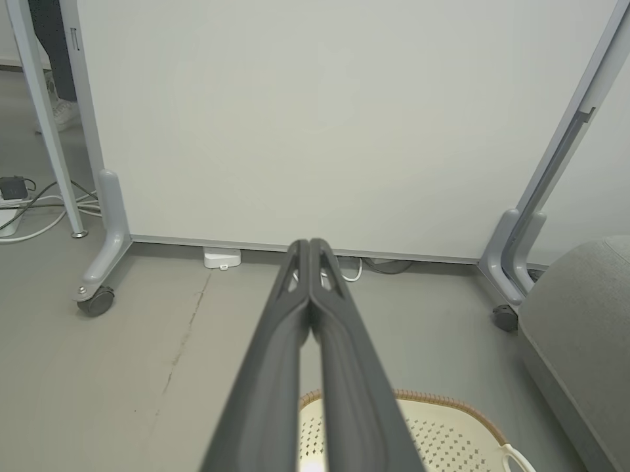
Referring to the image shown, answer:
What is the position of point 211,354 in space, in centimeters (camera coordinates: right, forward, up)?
(-20.1, 63.6, -23.3)

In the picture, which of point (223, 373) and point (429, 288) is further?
point (429, 288)

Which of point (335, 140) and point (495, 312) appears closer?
point (335, 140)

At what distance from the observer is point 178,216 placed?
2.504 feet

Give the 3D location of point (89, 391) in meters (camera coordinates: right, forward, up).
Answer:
(-0.385, 0.546, -0.266)

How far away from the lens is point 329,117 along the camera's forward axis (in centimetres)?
64.8

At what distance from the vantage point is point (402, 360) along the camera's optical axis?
0.680 meters

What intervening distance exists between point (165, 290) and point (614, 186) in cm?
113.3

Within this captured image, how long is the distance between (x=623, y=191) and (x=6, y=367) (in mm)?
1403

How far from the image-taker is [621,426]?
1.366ft

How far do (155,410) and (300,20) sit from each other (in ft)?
2.343

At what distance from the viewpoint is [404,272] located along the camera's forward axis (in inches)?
36.32

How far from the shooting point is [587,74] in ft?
2.034

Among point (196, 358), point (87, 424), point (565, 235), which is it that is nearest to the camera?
point (87, 424)

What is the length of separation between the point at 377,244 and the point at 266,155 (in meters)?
0.363

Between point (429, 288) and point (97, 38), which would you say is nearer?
point (97, 38)

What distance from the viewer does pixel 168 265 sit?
824 millimetres

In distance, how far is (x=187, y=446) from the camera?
1.638ft

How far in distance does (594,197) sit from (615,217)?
0.118 metres

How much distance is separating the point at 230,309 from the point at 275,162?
0.347 m

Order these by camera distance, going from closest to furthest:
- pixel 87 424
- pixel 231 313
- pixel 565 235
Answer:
pixel 87 424 → pixel 231 313 → pixel 565 235

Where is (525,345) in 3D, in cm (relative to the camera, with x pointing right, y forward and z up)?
(41.5, 62.3, -21.5)

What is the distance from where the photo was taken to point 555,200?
793 millimetres
